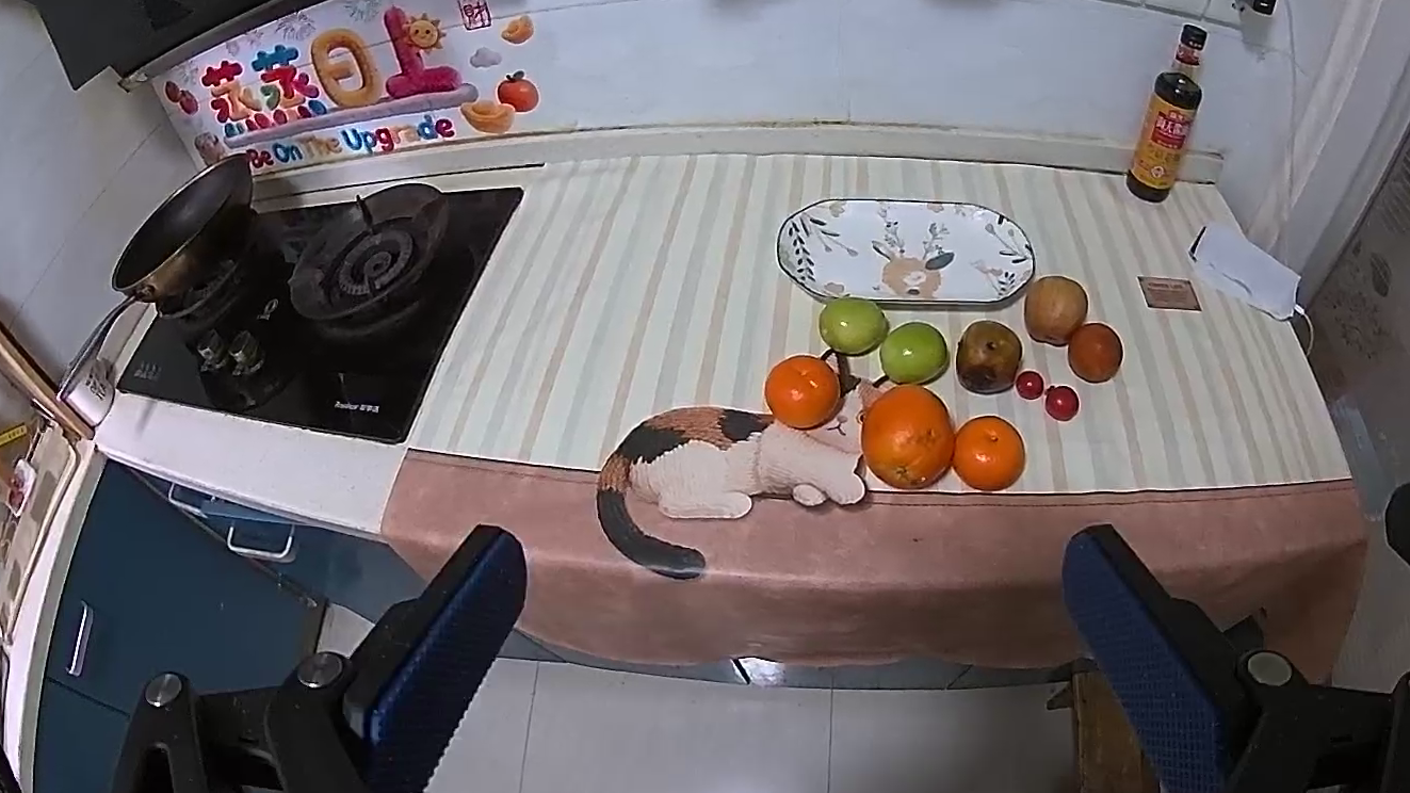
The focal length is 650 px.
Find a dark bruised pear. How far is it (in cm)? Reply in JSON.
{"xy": [989, 357], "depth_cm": 56.1}
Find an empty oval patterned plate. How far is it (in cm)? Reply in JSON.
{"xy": [905, 251], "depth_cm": 71.0}
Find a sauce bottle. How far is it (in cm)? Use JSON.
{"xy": [1165, 126], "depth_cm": 68.6}
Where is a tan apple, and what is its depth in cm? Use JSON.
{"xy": [1055, 308], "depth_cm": 59.6}
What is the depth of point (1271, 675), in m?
0.062
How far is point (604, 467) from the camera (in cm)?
56.0
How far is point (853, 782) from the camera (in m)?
0.981
